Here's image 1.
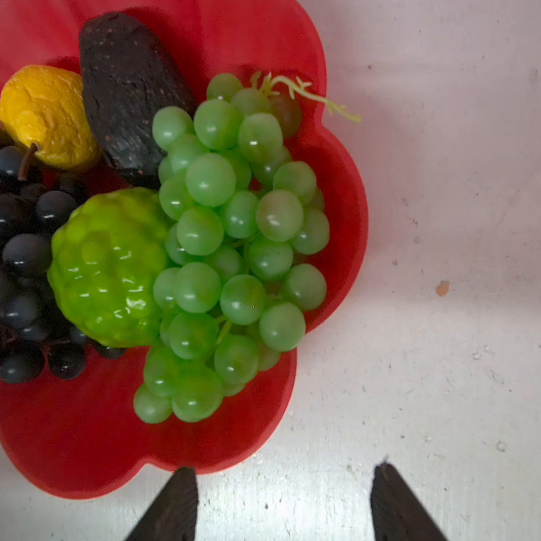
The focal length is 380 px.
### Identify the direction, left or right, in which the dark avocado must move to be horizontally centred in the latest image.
right

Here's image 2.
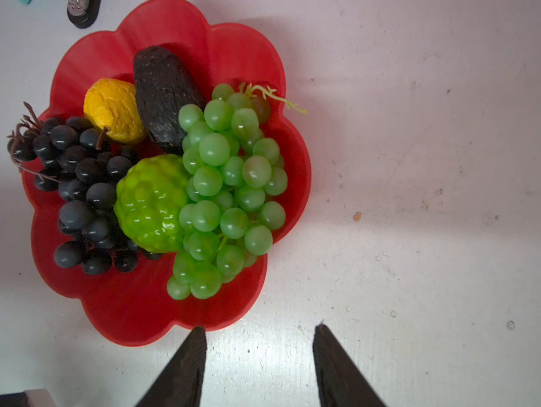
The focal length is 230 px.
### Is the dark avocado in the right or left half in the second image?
left

